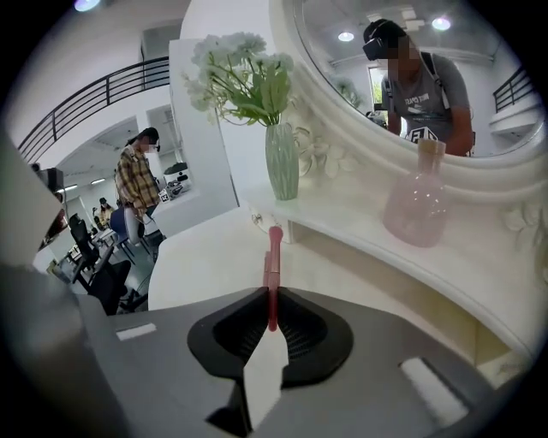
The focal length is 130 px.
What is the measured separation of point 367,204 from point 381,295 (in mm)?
143

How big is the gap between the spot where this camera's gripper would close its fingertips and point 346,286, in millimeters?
143

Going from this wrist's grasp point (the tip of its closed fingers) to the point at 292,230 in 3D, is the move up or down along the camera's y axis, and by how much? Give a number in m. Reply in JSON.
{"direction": "up", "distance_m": 0.035}

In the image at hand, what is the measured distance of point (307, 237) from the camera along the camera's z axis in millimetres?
282

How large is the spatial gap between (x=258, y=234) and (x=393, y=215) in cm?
27.3

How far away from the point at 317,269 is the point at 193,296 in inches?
8.86

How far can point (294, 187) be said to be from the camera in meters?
0.230

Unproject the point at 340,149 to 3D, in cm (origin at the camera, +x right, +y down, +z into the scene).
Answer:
(11.9, -13.0, 19.9)

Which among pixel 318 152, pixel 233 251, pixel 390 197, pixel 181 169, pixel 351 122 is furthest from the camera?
pixel 181 169

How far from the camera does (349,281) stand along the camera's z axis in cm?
17.6

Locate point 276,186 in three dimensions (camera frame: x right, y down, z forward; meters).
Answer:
(0.004, -0.063, 0.230)

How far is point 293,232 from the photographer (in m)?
0.257

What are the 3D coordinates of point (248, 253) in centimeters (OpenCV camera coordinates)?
(-5.4, 6.9, 26.9)

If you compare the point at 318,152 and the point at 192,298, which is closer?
the point at 192,298

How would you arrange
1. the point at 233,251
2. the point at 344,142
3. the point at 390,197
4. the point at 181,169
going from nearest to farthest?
the point at 390,197, the point at 344,142, the point at 233,251, the point at 181,169

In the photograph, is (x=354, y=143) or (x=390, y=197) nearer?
(x=390, y=197)

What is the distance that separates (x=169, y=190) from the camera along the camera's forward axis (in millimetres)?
846

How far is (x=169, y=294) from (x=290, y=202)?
29.9cm

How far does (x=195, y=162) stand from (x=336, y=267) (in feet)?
3.047

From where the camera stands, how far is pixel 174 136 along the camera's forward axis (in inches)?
99.66

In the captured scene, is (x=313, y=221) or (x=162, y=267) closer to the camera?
(x=313, y=221)

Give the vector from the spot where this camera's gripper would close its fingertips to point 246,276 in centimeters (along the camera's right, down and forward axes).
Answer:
(-4.3, 4.7, 11.3)

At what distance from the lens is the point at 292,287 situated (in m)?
0.190

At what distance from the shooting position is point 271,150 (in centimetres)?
19.7

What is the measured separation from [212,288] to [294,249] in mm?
173

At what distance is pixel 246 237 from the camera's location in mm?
320

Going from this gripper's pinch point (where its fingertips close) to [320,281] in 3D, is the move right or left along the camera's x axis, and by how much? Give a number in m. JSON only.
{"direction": "right", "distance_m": 0.081}
